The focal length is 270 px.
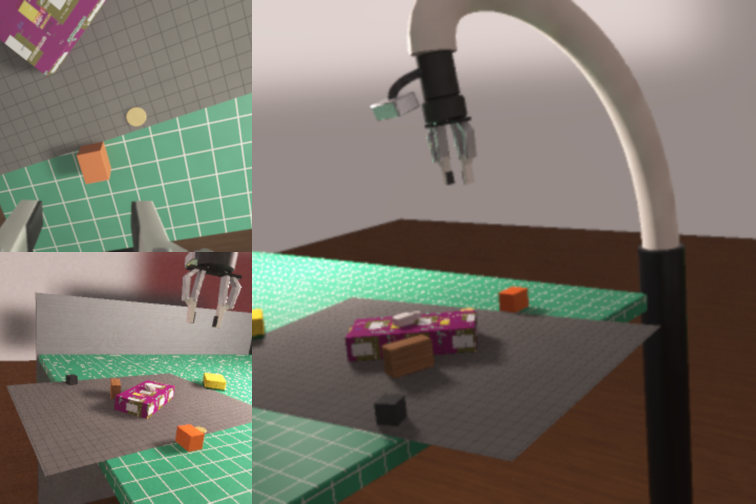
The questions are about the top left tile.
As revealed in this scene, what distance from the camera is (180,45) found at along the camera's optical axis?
1.003 ft

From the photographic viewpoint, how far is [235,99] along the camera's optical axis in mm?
323

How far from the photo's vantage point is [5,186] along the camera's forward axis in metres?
0.369

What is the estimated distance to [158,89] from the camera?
1.055 ft

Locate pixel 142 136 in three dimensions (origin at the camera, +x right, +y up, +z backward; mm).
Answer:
(20, -14, -340)

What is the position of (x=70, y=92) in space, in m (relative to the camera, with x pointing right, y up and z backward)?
(-0.068, 0.041, -0.326)

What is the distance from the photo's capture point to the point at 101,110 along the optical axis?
0.331 metres

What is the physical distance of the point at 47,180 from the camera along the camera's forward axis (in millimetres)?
364

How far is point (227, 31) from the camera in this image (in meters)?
0.300

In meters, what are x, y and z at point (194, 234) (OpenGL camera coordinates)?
(0.095, -0.153, -0.382)

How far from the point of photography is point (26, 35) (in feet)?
0.897

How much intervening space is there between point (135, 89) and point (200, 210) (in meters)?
0.188

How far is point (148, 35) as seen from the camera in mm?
304
